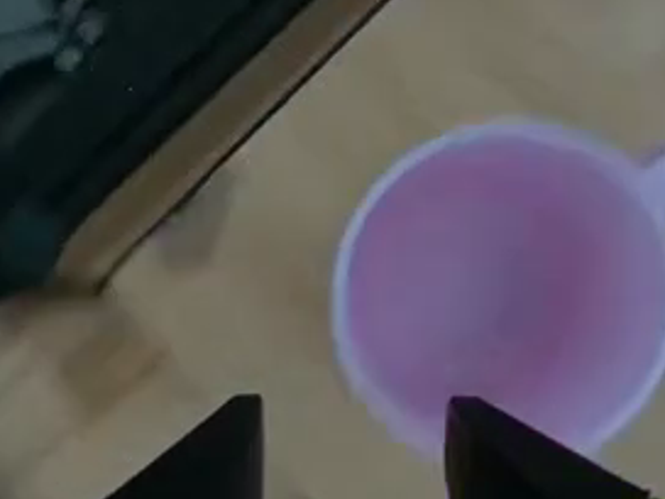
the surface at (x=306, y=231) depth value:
29 centimeters
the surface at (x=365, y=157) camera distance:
29 centimeters
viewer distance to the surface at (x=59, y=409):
32 centimeters
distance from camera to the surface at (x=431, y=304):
27 centimeters
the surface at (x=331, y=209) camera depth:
29 centimeters
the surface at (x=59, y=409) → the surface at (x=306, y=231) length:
13 centimeters
